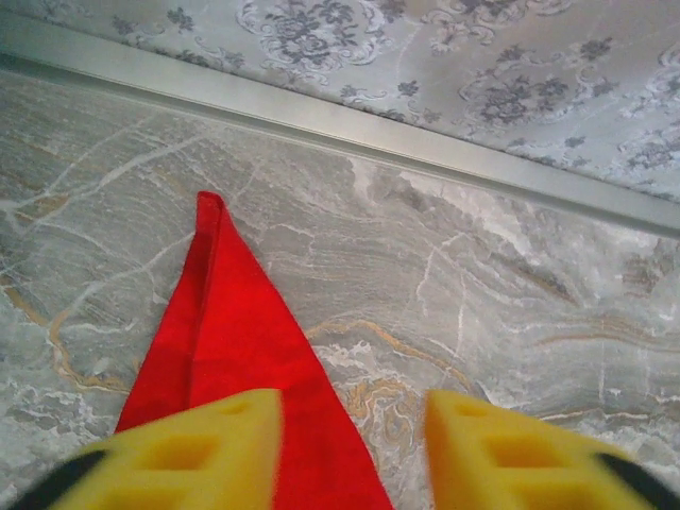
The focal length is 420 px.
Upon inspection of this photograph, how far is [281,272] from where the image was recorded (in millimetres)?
202

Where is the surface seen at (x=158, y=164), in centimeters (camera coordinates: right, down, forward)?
(-8.6, -4.2, 19.1)

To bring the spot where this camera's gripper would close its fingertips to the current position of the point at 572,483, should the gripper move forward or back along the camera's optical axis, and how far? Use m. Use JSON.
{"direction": "back", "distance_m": 0.036}

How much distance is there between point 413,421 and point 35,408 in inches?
6.56

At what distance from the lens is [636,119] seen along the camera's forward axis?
0.226 meters

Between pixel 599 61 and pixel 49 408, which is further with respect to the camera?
pixel 599 61

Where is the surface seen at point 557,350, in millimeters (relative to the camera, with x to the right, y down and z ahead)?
(127, 57, 248)

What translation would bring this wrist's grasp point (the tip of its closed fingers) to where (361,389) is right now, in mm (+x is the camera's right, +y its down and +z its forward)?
(7, 31, 113)

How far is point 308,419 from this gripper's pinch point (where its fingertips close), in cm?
10.8

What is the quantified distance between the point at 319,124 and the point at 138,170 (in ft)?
0.312

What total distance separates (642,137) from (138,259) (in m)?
0.282

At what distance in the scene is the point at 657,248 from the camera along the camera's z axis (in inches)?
11.37

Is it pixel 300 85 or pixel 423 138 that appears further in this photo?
pixel 423 138

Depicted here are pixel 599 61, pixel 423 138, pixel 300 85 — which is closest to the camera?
pixel 599 61

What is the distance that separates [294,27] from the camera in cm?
18.6

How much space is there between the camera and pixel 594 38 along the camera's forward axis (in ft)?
0.568

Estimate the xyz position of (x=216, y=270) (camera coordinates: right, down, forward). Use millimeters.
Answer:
(-57, 7, 185)

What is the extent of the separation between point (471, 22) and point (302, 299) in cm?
14.3

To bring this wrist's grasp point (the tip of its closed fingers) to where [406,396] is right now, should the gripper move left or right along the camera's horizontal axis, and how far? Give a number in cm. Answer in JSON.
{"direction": "right", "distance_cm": 3.0}

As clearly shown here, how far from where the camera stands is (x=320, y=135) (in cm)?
22.6

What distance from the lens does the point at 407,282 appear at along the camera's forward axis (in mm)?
223

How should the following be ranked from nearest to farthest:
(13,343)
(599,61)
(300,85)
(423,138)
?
(13,343)
(599,61)
(300,85)
(423,138)

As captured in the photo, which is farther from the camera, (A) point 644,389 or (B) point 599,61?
(A) point 644,389

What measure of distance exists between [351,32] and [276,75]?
0.054 meters

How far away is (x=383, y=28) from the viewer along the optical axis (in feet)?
0.595

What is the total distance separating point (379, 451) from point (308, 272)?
0.310 ft

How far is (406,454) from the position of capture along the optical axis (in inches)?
8.21
